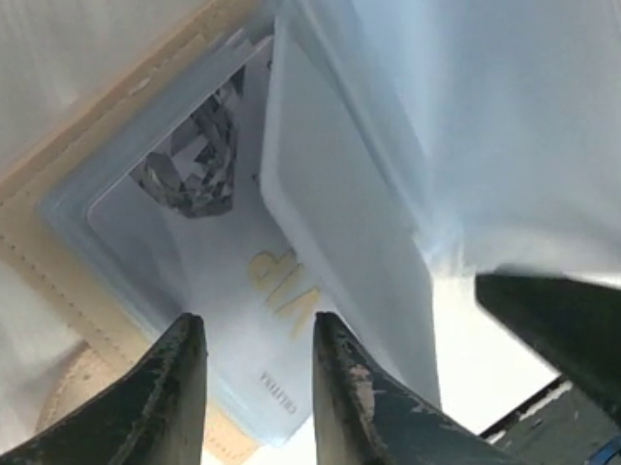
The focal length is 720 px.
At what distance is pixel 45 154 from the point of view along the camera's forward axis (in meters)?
0.130

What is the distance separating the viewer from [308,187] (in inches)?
5.55

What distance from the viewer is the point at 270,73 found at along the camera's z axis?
0.143m

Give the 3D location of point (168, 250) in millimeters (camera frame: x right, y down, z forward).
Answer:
(-29, 4, 142)

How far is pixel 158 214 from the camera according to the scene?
0.452 feet

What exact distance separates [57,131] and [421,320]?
0.099 m

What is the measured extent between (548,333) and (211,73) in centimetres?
9.6

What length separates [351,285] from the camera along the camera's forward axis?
0.492 ft

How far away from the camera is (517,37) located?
0.157 m

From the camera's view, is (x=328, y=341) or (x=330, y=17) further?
(x=330, y=17)

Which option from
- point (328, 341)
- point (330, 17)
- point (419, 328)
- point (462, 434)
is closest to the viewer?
point (462, 434)

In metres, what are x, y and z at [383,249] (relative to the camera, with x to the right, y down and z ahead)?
(0.016, 0.004, 0.165)

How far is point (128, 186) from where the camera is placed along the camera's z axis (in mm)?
132

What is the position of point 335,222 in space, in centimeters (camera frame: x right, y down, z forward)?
(0.5, -0.2, 14.7)

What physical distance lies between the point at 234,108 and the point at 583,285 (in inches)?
3.93

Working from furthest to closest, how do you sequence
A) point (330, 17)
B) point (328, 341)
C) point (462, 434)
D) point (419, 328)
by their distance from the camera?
point (419, 328) > point (330, 17) > point (328, 341) > point (462, 434)

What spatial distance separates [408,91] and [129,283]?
0.246ft

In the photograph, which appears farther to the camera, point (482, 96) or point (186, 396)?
point (482, 96)

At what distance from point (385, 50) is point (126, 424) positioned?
0.102 metres

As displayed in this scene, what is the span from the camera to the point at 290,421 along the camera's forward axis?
188 millimetres

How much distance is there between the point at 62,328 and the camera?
0.476 ft

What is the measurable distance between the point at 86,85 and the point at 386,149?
70 mm

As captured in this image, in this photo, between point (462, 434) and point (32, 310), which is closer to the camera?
point (462, 434)
